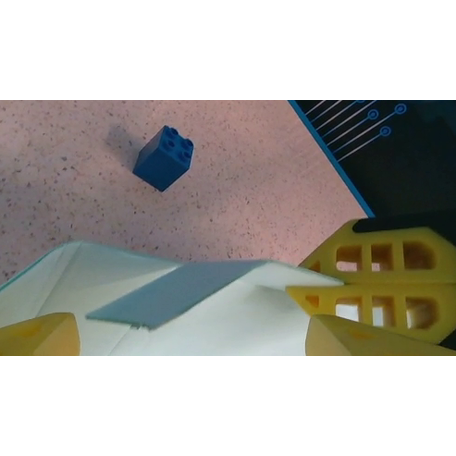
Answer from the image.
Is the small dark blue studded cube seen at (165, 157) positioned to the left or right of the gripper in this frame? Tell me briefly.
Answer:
Hmm, left.
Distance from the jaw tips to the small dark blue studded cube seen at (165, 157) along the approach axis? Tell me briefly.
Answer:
20.3 centimeters forward.
